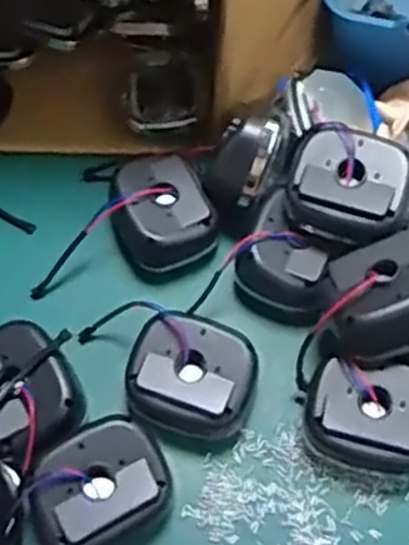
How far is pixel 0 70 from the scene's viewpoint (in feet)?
2.89

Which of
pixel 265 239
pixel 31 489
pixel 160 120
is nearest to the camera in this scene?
pixel 31 489

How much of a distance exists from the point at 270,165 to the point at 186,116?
133mm

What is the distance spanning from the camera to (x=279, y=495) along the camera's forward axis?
0.72 metres

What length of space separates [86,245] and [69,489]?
0.813ft

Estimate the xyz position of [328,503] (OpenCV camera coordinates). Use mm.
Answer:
(110, 204, 719)

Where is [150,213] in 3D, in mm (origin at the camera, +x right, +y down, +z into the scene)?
(-53, -59, 775)

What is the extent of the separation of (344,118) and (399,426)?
321 mm

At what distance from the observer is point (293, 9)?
2.716 ft

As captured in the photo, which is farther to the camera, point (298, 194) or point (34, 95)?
point (34, 95)

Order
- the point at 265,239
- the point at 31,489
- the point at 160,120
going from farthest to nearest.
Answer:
the point at 160,120
the point at 265,239
the point at 31,489

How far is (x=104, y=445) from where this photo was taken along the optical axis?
0.68m

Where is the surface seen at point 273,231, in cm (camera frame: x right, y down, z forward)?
(6.7, -4.0, 76.0)

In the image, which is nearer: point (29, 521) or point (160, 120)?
point (29, 521)

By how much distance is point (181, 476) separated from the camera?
2.382 feet

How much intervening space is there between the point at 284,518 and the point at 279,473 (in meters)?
0.04

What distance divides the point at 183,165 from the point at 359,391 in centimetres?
28.1

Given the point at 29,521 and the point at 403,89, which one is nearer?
the point at 29,521

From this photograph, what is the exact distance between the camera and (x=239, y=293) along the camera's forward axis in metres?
0.79

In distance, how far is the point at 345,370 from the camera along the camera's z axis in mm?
704

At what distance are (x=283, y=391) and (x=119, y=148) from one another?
33.5cm

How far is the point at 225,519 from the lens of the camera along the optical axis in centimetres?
71.4

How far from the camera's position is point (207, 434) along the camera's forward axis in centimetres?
71.3
